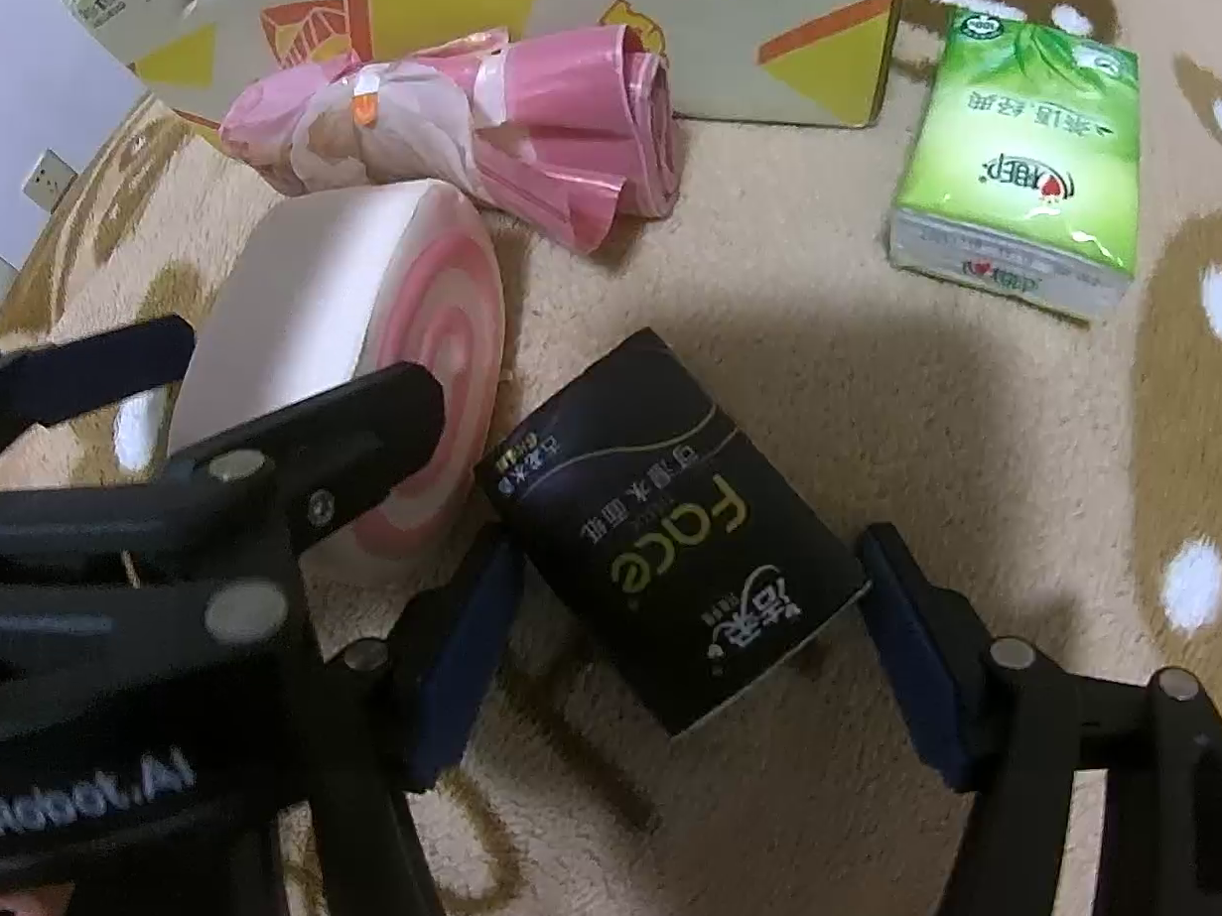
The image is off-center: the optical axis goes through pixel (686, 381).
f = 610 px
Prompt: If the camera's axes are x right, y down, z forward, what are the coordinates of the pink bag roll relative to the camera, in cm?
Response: [-4.4, -4.7, 11.2]

